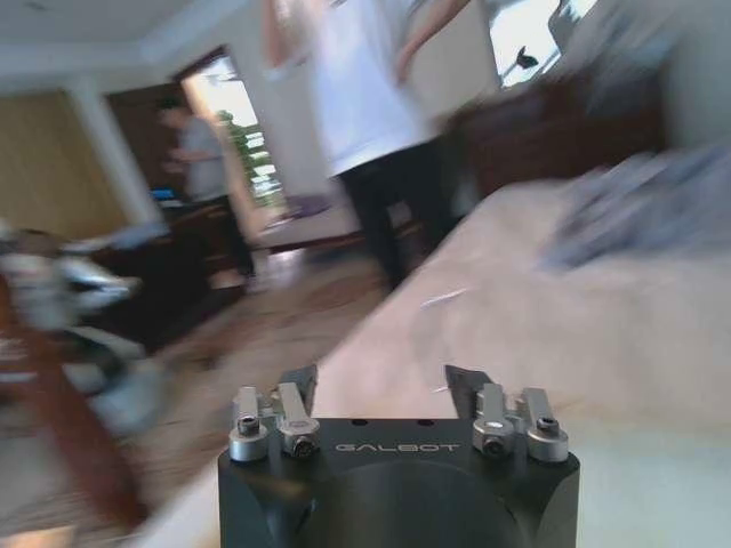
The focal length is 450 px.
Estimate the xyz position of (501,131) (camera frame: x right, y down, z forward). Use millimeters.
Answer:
(879, -901, 2761)

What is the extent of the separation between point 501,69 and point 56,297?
2983 mm

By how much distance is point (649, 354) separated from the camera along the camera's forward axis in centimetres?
53.8

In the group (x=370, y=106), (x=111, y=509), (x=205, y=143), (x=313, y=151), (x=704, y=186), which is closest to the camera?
(x=111, y=509)

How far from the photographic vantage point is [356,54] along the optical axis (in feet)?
4.216

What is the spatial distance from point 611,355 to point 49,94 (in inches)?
217.18

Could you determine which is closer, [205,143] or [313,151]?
[205,143]

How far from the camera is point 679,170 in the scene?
88.1 cm

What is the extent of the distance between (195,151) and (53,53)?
66.78 inches

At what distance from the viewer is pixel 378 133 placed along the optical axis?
1332mm

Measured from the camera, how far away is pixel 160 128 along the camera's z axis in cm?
447.2

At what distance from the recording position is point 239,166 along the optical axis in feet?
15.190

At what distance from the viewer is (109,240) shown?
9.442 feet

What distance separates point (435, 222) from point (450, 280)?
52.1cm

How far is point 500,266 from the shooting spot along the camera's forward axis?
94.9 cm

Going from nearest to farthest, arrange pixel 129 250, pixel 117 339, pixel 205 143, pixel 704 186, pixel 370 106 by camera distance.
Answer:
pixel 704 186, pixel 370 106, pixel 117 339, pixel 129 250, pixel 205 143

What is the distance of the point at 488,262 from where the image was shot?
1001 mm

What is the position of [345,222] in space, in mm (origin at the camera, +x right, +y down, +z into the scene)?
(-110, -419, 3405)

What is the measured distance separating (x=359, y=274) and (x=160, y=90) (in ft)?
9.780

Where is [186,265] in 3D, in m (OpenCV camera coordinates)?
(-1.327, -0.090, 3.427)

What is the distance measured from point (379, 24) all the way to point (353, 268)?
7.570ft

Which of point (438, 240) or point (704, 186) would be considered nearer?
point (704, 186)
